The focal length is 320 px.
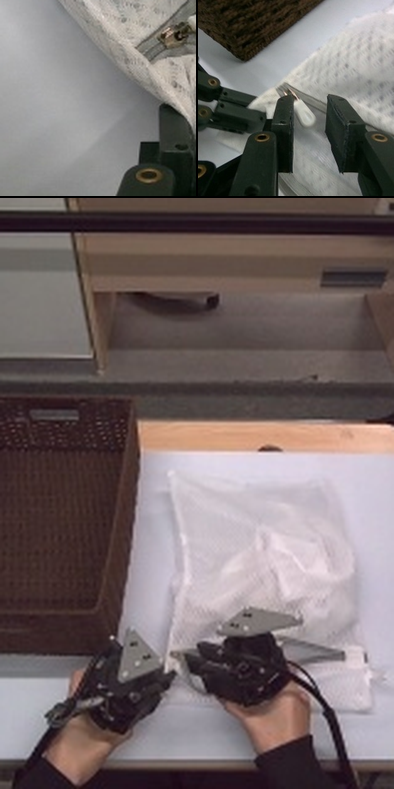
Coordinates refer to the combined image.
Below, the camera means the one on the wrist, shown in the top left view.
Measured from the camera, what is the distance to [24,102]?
0.125m

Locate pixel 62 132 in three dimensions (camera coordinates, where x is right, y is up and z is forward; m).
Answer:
(-0.012, -0.012, 0.117)

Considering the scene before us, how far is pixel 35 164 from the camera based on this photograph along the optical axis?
11.3 cm

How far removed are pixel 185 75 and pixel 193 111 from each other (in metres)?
0.011

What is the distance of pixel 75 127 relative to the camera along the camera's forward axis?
11.7 centimetres

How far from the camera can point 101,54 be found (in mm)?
131

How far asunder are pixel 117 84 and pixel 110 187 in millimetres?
40

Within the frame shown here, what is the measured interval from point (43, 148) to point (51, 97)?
0.067 feet

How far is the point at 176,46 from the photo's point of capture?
0.104 metres

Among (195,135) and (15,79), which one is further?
(15,79)

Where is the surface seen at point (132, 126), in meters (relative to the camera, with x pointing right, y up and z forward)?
(0.013, -0.010, 0.114)

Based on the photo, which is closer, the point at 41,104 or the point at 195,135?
the point at 195,135

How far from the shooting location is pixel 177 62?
0.277 feet

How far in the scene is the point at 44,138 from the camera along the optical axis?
117 millimetres

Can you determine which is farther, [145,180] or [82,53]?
[82,53]

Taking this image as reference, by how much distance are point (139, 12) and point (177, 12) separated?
2.3 cm

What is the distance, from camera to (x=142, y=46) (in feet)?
0.358

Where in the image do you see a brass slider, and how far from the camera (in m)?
(174, 35), 0.102 m
